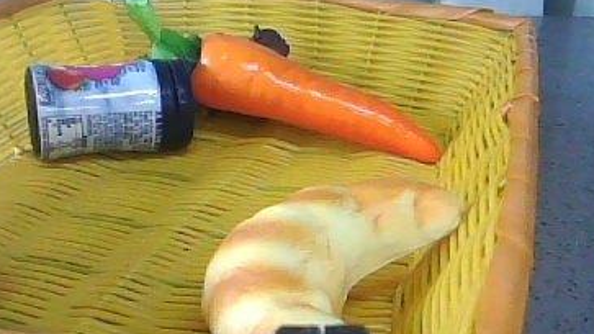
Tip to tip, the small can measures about 7.9 centimeters.
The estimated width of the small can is 4.2 centimeters.
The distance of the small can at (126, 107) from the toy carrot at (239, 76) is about 6.2 centimeters.
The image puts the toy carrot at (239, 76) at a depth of 42.4 centimeters.
